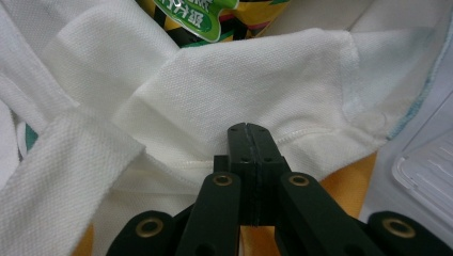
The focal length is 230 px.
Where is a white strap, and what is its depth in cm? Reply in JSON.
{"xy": [82, 152], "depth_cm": 8.1}
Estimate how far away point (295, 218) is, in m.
0.061
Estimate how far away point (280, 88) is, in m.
0.123
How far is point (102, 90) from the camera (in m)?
0.126
